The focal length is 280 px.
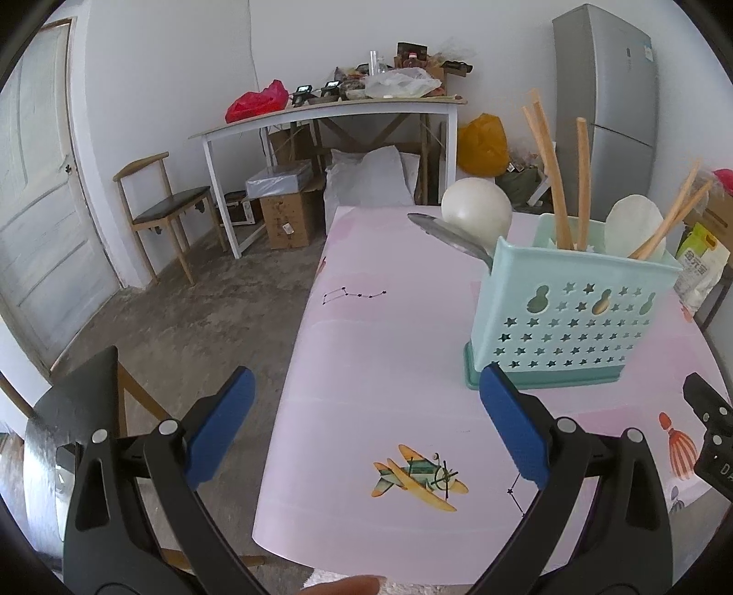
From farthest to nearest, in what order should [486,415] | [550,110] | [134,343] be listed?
[550,110] → [134,343] → [486,415]

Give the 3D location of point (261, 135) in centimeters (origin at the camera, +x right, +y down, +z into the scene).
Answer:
(-68.9, -100.5, 152.6)

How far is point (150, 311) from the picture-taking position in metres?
1.110

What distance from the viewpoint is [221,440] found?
0.074 m

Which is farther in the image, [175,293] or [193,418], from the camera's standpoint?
[175,293]

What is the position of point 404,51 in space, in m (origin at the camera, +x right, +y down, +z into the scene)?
(0.224, -1.499, 1.273)

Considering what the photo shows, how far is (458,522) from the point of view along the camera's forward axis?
13.8cm

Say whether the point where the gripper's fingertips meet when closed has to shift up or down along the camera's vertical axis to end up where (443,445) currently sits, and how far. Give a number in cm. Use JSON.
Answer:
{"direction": "down", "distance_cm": 8.6}

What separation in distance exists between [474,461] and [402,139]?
1987 mm

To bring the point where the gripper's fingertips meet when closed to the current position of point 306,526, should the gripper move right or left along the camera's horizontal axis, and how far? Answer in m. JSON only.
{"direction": "left", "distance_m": 0.043}

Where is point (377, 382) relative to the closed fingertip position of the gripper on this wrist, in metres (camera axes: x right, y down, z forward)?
(0.008, 0.048, 0.115)

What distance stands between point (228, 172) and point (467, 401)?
7.339ft

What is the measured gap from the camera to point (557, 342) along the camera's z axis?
0.607 ft

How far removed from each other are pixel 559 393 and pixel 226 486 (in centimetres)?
75.8

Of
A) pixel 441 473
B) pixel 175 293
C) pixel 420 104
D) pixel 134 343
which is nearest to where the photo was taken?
pixel 441 473

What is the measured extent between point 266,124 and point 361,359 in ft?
3.521

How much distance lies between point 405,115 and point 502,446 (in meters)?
1.862

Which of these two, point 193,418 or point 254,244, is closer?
point 193,418

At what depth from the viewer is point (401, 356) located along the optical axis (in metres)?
0.268

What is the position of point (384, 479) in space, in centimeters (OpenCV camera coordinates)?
(1.2, 13.8, 17.2)

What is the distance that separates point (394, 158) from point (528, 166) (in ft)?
3.351

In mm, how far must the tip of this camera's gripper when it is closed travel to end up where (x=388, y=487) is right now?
114

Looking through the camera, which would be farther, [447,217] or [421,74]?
[421,74]

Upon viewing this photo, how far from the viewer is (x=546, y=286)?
157 mm

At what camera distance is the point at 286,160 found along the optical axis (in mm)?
1704

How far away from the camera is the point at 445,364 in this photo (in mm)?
255

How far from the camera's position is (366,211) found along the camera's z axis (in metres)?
0.560
